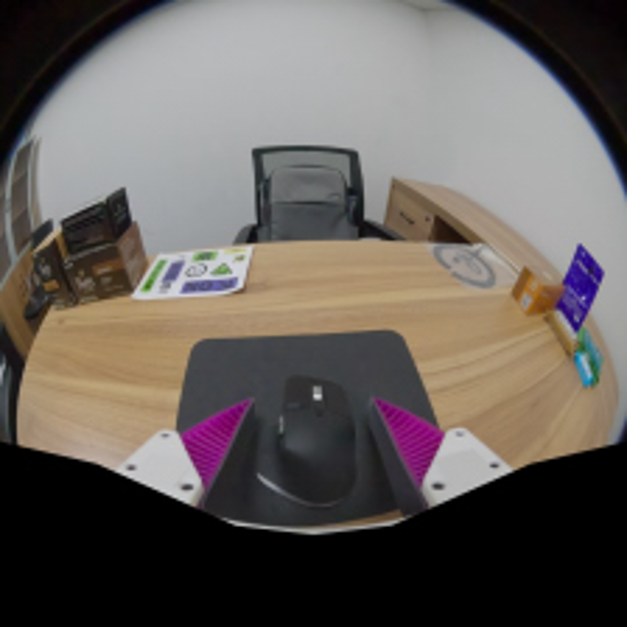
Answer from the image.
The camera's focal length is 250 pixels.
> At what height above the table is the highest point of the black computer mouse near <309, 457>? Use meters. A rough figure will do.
0.05 metres.
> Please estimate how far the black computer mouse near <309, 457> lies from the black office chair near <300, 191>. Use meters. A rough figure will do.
0.78 metres.
